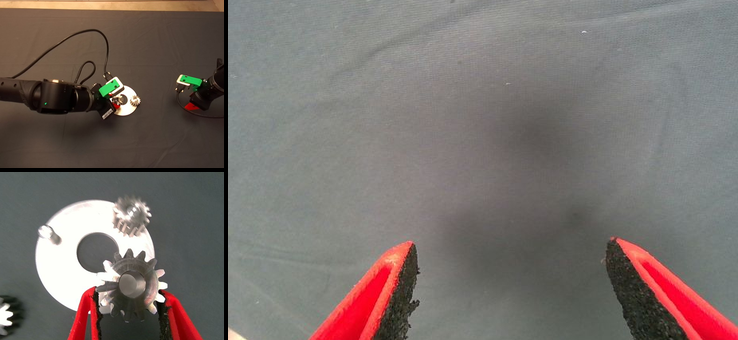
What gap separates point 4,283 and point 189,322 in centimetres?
17.7

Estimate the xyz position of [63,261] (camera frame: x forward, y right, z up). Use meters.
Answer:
(0.163, -0.054, -0.006)

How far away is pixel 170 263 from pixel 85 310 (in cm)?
13.7

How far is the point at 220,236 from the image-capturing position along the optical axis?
20.1 cm

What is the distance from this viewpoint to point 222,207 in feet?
0.703

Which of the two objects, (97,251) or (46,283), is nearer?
(46,283)

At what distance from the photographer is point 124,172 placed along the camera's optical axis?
210 millimetres

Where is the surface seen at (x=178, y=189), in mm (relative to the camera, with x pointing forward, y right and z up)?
(213, 98, 98)

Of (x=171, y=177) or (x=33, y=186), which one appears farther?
(x=171, y=177)

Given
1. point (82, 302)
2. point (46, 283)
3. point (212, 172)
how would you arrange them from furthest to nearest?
point (212, 172) > point (46, 283) > point (82, 302)

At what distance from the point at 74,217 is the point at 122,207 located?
0.197ft

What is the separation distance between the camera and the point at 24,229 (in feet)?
0.569

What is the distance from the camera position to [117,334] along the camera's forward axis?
15.6 cm

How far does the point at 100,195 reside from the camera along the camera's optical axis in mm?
197

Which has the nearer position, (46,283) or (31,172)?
(46,283)

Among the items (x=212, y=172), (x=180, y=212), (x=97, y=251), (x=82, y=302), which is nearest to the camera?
(x=82, y=302)

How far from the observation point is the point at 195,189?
0.711ft

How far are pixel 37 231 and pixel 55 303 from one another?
0.287ft

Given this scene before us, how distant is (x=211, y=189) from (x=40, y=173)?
0.811ft

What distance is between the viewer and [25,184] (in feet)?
0.616

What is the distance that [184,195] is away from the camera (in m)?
0.212

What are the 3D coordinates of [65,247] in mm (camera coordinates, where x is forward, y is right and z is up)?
(167, -52, 10)

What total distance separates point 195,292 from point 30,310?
0.190m
